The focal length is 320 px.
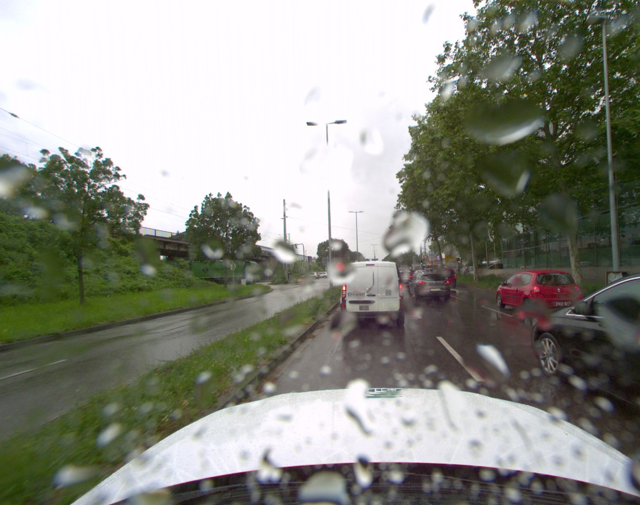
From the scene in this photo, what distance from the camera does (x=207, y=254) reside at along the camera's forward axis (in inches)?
1180

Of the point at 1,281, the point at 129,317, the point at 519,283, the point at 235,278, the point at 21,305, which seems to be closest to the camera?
the point at 519,283

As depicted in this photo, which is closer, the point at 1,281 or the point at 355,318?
the point at 355,318

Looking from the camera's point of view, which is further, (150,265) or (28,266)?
(150,265)

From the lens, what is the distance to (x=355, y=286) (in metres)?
8.37

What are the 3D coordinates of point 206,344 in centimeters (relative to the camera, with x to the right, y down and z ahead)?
(-213, 178, 668)

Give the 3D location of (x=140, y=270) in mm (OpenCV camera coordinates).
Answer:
(-14592, 1523, 29786)

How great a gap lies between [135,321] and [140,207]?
6.60m

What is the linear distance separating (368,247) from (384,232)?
583mm

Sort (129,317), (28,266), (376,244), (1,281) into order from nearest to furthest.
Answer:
(376,244), (129,317), (1,281), (28,266)

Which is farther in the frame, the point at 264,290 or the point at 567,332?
the point at 264,290

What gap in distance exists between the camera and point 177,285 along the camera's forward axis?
29.1 m

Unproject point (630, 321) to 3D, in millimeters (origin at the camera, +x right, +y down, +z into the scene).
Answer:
(2904, 632, 2588)

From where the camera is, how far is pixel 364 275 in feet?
27.4

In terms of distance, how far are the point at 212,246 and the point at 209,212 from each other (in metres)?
3.61

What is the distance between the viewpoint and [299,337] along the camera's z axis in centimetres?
690

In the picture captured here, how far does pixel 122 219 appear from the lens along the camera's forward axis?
1839cm

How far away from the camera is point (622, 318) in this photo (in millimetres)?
2748

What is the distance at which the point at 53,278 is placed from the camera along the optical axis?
21.7 meters

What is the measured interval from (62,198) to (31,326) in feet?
19.1

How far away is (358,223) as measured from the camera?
8.42 m

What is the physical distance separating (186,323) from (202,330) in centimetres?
249

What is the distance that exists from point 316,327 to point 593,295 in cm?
643
